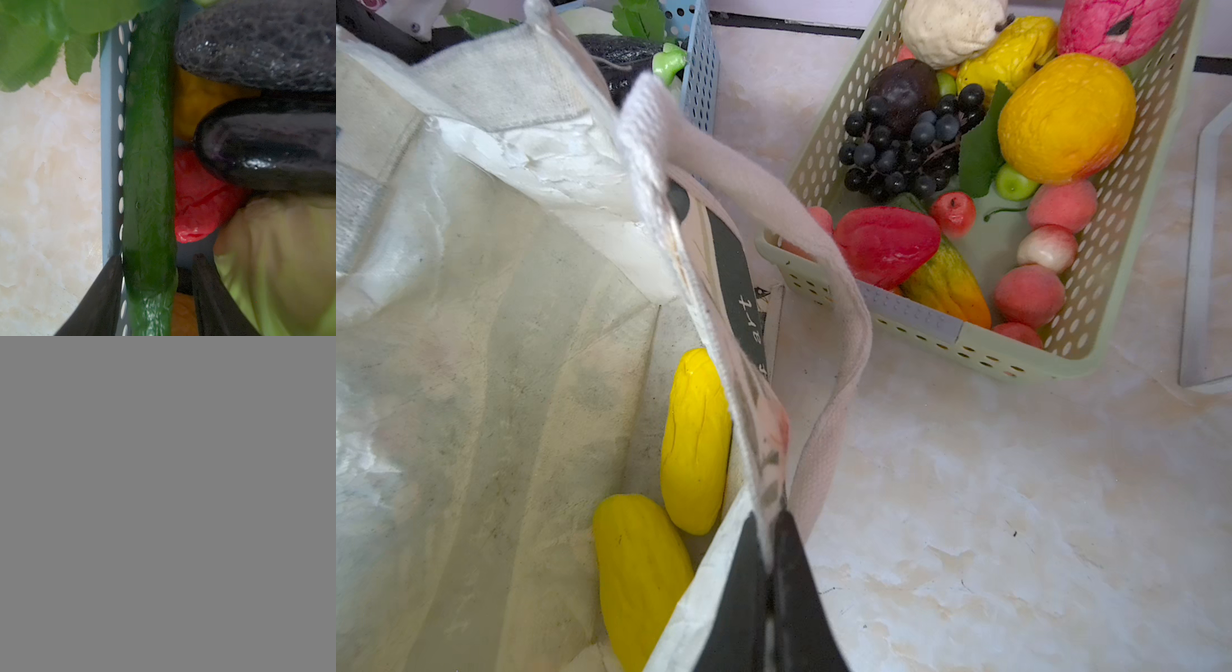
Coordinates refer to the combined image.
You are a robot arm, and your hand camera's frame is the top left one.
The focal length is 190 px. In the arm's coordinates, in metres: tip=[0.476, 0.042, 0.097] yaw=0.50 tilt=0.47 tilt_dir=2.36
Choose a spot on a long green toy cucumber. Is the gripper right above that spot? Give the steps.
Long green toy cucumber: at (149, 146)
Spot straight below the gripper: (152, 269)
Error right in the picture ≈ -0.001 m
Error up in the picture ≈ 0.058 m
Picture right, in the arm's axes = (cos(yaw), sin(yaw)) = (cos(0.50), sin(0.50)) = (0.878, 0.479)
Picture up, in the arm's axes = (-sin(yaw), cos(yaw)) = (-0.479, 0.878)
Move = error right · picture right + error up · picture up = -0.001 · (0.878, 0.479) + 0.058 · (-0.479, 0.878) = (-0.029, 0.050) m
New position = tip + move = (0.476, 0.042) + (-0.029, 0.050) = (0.447, 0.092) m
Distance to move = √((-0.029)² + 0.050²) = 0.058 m
Lined up (within 0.02 m)? 0.058 ≥ 0.02, so no
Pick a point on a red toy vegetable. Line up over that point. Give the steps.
Red toy vegetable: at (197, 197)
Spot straight below the gripper: (152, 269)
Error right in the picture ≈ 0.024 m
Error up in the picture ≈ 0.029 m
Picture right, in the arm's axes = (cos(yaw), sin(yaw)) = (cos(0.50), sin(0.50)) = (0.878, 0.479)
Picture up, in the arm's axes = (-sin(yaw), cos(yaw)) = (-0.479, 0.878)
Move = error right · picture right + error up · picture up = 0.024 · (0.878, 0.479) + 0.029 · (-0.479, 0.878) = (0.007, 0.037) m
New position = tip + move = (0.476, 0.042) + (0.007, 0.037) = (0.483, 0.079) m
Distance to move = √(0.007² + 0.037²) = 0.038 m
Lined up to begin with (within 0.02 m)? 0.038 ≥ 0.02, so no
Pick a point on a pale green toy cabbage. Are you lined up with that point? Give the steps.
Pale green toy cabbage: at (304, 262)
Spot straight below the gripper: (152, 269)
Error right in the picture ≈ 0.063 m
Error up in the picture ≈ 0.013 m
Picture right, in the arm's axes = (cos(yaw), sin(yaw)) = (cos(0.50), sin(0.50)) = (0.878, 0.479)
Picture up, in the arm's axes = (-sin(yaw), cos(yaw)) = (-0.479, 0.878)
Move = error right · picture right + error up · picture up = 0.063 · (0.878, 0.479) + 0.013 · (-0.479, 0.878) = (0.049, 0.042) m
New position = tip + move = (0.476, 0.042) + (0.049, 0.042) = (0.525, 0.084) m
Distance to move = √(0.049² + 0.042²) = 0.065 m
Lined up (within 0.02 m)? 0.065 ≥ 0.02, so no
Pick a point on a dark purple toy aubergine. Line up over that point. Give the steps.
Dark purple toy aubergine: at (304, 151)
Spot straight below the gripper: (152, 269)
Error right in the picture ≈ 0.064 m
Error up in the picture ≈ 0.055 m
Picture right, in the arm's axes = (cos(yaw), sin(yaw)) = (cos(0.50), sin(0.50)) = (0.878, 0.479)
Picture up, in the arm's axes = (-sin(yaw), cos(yaw)) = (-0.479, 0.878)
Move = error right · picture right + error up · picture up = 0.064 · (0.878, 0.479) + 0.055 · (-0.479, 0.878) = (0.030, 0.079) m
New position = tip + move = (0.476, 0.042) + (0.030, 0.079) = (0.506, 0.121) m
Distance to move = √(0.030² + 0.079²) = 0.085 m
Lined up to begin with (within 0.02 m)? 0.085 ≥ 0.02, so no
